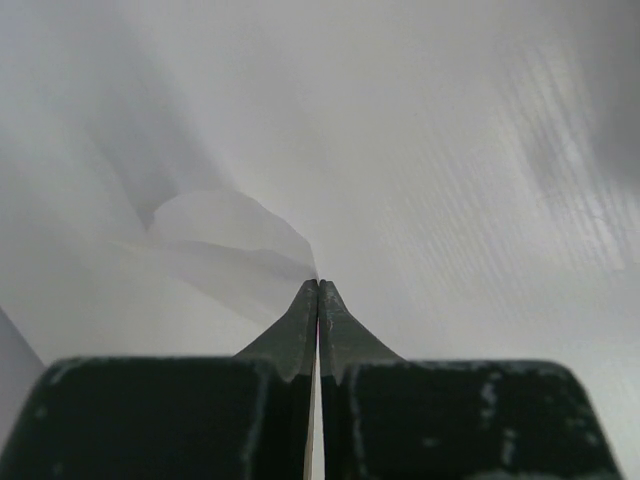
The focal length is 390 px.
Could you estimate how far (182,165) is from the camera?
0.761 ft

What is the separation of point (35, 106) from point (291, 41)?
158 millimetres

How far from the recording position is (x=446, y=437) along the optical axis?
1.19 inches

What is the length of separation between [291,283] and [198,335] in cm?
7.7

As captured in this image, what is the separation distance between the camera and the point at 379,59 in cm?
20.6

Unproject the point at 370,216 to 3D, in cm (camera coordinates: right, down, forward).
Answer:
(2.8, -1.6, 23.0)

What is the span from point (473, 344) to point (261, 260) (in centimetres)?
14.4

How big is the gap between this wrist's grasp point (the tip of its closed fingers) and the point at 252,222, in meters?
0.100

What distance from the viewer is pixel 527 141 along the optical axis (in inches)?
8.29

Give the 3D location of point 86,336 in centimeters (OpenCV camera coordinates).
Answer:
(-16.7, 6.6, 27.3)

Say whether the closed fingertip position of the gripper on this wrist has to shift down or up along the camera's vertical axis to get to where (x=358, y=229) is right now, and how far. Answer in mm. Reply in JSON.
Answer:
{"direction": "up", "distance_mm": 26}

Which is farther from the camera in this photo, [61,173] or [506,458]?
[61,173]

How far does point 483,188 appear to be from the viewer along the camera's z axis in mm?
220

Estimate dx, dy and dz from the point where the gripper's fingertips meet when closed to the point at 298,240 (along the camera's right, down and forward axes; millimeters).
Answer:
(-13, -19, 89)

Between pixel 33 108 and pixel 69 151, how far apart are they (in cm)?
3.1

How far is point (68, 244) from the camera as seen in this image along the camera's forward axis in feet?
0.833

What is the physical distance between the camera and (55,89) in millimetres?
226

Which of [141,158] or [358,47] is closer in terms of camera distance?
[358,47]

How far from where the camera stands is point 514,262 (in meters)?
0.230

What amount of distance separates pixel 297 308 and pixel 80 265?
0.212m

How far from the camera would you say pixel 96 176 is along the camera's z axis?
0.239 m

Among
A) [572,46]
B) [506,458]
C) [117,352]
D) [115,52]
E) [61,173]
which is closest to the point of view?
[506,458]

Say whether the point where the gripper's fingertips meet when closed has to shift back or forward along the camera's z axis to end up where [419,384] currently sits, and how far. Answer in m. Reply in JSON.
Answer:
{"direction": "back", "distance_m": 0.116}

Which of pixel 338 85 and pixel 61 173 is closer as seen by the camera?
pixel 338 85

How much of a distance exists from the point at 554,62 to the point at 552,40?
11 millimetres

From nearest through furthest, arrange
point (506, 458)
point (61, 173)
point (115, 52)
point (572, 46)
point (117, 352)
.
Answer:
point (506, 458), point (572, 46), point (115, 52), point (61, 173), point (117, 352)

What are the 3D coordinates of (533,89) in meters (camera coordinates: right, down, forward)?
(0.110, -0.080, 0.203)
